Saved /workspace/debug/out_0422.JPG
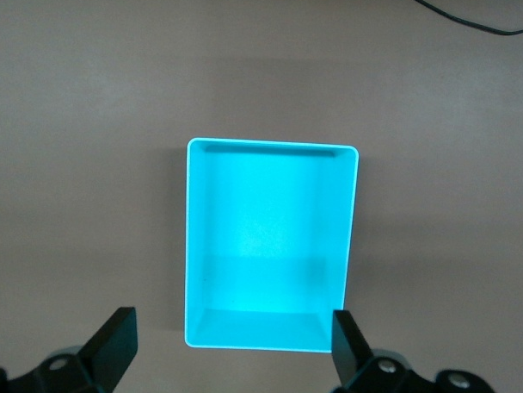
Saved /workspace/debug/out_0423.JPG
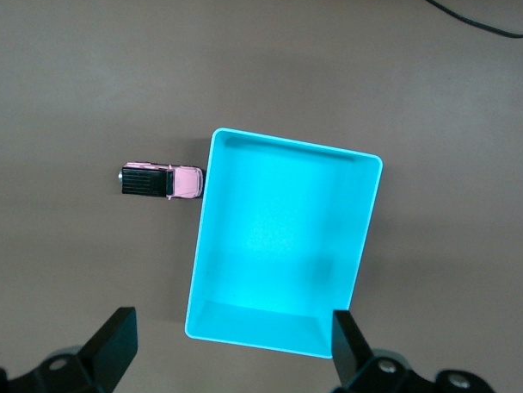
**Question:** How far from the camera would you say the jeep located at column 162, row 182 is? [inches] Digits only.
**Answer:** 17.9

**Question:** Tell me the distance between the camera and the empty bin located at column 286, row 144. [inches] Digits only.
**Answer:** 19.2

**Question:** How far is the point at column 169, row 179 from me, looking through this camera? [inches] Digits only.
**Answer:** 17.9

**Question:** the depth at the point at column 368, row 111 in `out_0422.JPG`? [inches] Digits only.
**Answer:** 20.2

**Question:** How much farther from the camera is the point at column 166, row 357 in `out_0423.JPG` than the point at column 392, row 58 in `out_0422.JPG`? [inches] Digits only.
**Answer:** 3.1

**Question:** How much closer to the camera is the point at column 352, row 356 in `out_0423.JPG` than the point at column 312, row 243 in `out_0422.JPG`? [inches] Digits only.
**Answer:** 17.0

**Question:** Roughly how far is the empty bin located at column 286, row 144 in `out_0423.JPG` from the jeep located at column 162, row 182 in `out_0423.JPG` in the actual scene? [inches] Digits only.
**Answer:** 7.2

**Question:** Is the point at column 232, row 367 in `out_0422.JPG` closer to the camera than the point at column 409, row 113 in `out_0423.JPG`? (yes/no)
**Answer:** no

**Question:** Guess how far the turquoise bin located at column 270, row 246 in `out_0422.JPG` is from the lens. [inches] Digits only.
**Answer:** 21.7

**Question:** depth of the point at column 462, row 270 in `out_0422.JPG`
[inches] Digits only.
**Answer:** 22.0

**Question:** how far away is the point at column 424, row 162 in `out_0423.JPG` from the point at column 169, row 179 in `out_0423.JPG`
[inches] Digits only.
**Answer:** 15.2

